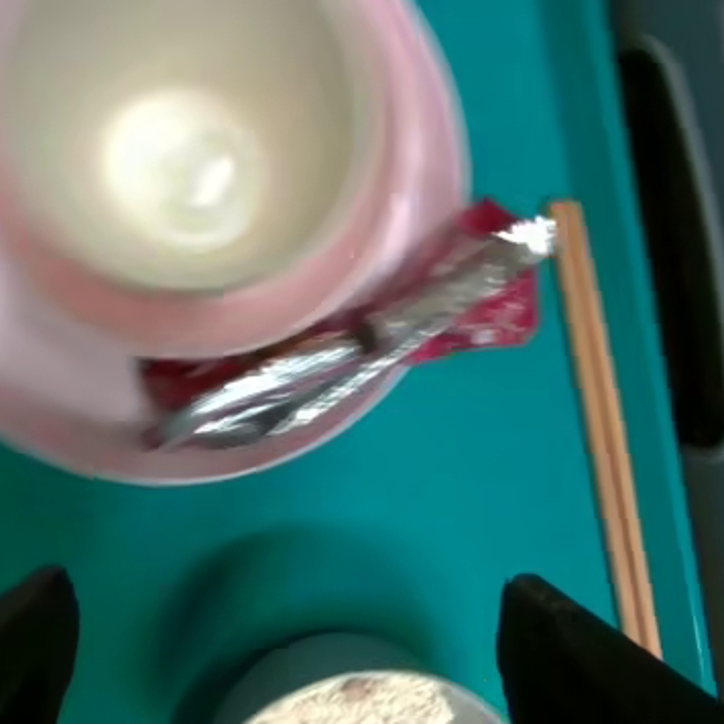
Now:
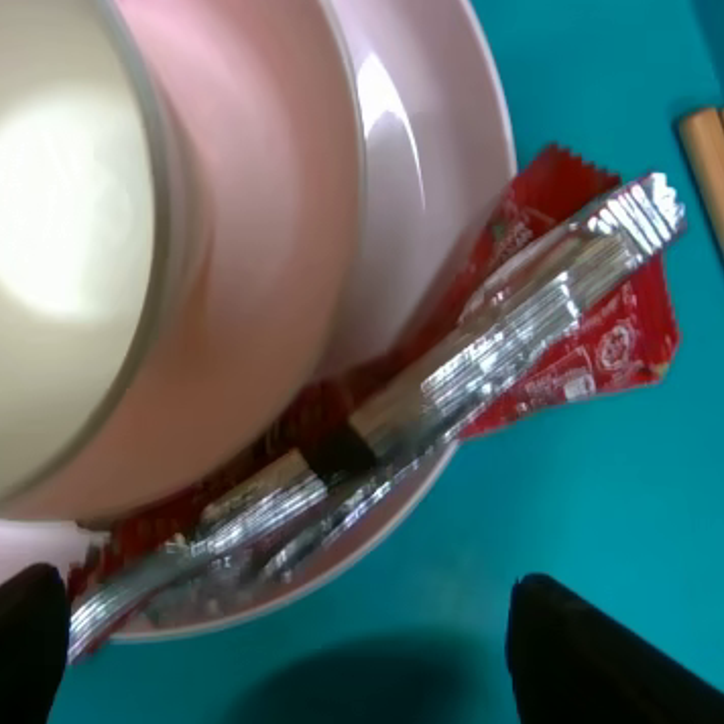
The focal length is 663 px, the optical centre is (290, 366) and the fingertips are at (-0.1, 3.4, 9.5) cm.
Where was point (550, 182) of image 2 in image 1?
[481, 216]
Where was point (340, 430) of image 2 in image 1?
[359, 323]
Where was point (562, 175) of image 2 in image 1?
[487, 213]
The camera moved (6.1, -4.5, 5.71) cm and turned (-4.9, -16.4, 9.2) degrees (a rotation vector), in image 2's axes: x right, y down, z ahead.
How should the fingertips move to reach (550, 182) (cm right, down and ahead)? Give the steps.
Match in image 1: (481, 216)
Lens distortion: small
With the camera's turn undone = (481, 216) rotated by (4.9, 16.4, -9.2) degrees = (682, 80)
Disparity in x = 682 - 550 = 132 px
Pixels from centre = 682 - 290 = 392 px
Depth = (focal length · move right - pixels from centre · move ahead) / disparity = (663 · 6.1 - 392 · 5.71) / 132 = (4044.3 - 2238.32) / 132 = 1805.98 / 132 = 13.7 cm
Right of the camera = (x - centre x) · depth / focal length = (550 - 290) · 13.7 / 663 = 5.4 cm
Down from the camera = (y - centre y) · depth / focal length = (182 - 366) · 13.7 / 663 = -3.8 cm
Offset = (right, down, depth) - fingertips = (5.4, -3.8, 13.7) - (-0.1, 3.4, 9.5) = (5.5, -7.2, 4.2) cm
Between the fingers? no
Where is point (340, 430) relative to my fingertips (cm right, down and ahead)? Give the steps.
Match in image 1: (359, 323)
Lens distortion: small
With the camera's turn undone = (359, 323) rotated by (4.9, 16.4, -9.2) degrees = (550, 233)
Disparity in x = 550 - 340 = 210 px
Pixels from centre = 550 - 290 = 260 px
Depth = (focal length · move right - pixels from centre · move ahead) / disparity = (663 · 6.1 - 260 · 5.71) / 210 = (4044.3 - 1484.6) / 210 = 2559.7 / 210 = 12.2 cm
Right of the camera = (x - centre x) · depth / focal length = (340 - 290) · 12.2 / 663 = 0.9 cm
Down from the camera = (y - centre y) · depth / focal length = (430 - 366) · 12.2 / 663 = 1.2 cm
Offset = (right, down, depth) - fingertips = (0.9, 1.2, 12.2) - (-0.1, 3.4, 9.5) = (1.0, -2.2, 2.7) cm
Between the fingers? no
